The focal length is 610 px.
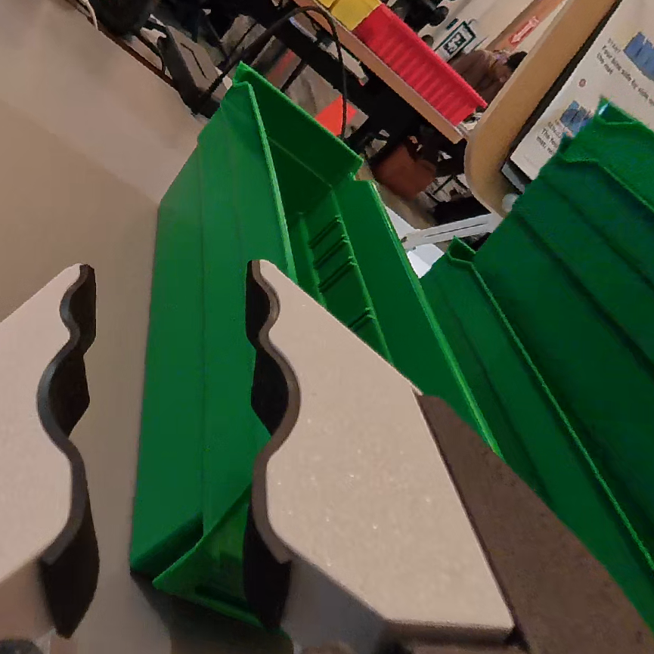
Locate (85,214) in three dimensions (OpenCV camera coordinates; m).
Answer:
(-0.139, -0.064, 0.323)

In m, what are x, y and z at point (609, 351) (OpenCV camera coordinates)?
(0.148, 0.014, 0.392)

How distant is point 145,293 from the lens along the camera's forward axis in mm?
320

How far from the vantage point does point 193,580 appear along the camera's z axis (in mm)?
180

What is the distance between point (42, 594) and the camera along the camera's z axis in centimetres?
6.2

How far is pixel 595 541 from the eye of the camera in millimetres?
303

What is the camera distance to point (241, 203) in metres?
0.277

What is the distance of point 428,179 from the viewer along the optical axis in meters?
4.979

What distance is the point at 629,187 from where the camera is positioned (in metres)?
0.412

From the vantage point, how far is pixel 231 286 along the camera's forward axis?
24.5cm

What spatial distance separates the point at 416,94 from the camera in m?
1.893

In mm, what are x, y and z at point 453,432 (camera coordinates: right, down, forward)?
(16, 15, 94)
